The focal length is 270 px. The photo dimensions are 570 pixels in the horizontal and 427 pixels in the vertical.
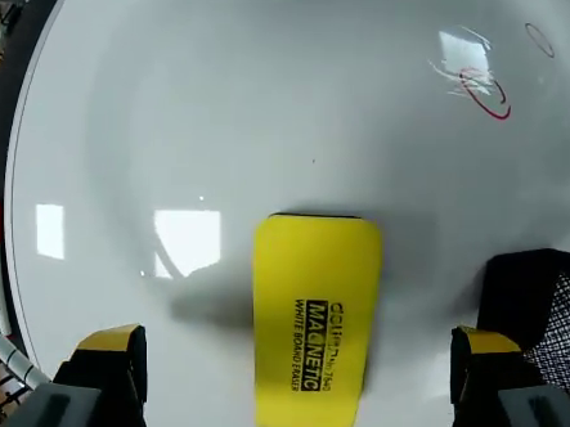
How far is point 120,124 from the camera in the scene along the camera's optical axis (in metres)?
0.131

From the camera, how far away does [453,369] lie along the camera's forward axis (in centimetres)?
7.4

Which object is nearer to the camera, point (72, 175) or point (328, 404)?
point (328, 404)

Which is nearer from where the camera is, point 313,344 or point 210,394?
point 313,344

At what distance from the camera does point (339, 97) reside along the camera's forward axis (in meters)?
0.124

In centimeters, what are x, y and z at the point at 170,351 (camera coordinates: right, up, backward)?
(-6.7, -7.9, -13.2)

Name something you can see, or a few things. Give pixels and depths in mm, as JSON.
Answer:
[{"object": "flat yellow rectangular eraser", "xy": [317, 311], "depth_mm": 100}]

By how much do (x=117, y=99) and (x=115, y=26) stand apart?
0.068 metres

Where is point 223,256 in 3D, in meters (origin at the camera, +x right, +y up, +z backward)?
(-0.030, -0.021, -0.129)

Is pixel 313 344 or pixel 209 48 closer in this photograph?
pixel 313 344

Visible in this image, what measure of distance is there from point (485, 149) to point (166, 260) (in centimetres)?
18.5

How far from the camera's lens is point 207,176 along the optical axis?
5.05 inches

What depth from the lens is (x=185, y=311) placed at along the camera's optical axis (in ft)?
0.430

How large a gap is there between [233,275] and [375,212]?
0.246ft

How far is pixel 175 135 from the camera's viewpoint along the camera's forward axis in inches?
5.07

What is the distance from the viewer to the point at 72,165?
0.437 feet

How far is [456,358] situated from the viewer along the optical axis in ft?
0.249

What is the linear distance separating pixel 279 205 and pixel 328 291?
47mm
